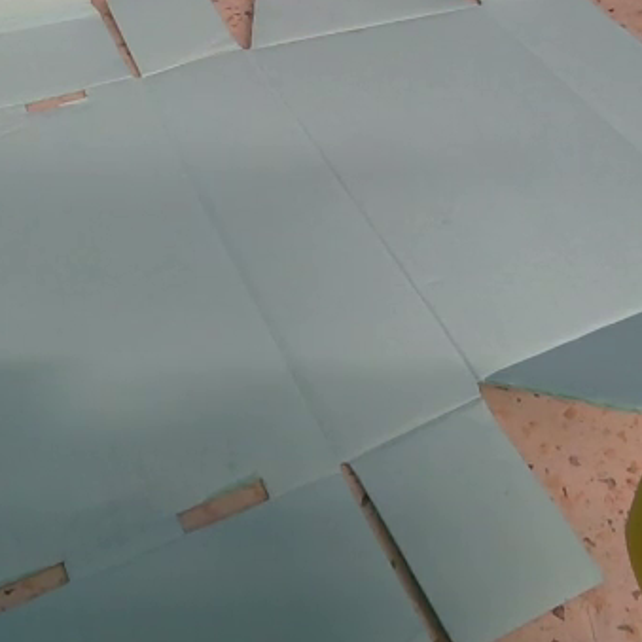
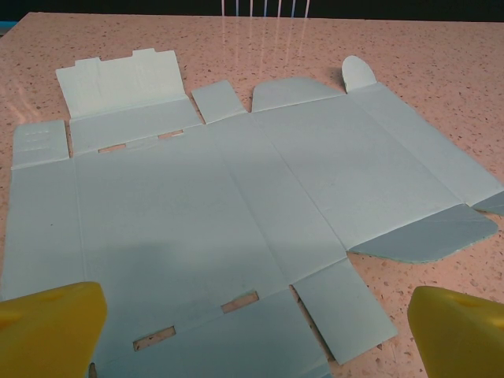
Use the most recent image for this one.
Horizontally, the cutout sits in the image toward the left.
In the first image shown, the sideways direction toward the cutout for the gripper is left.
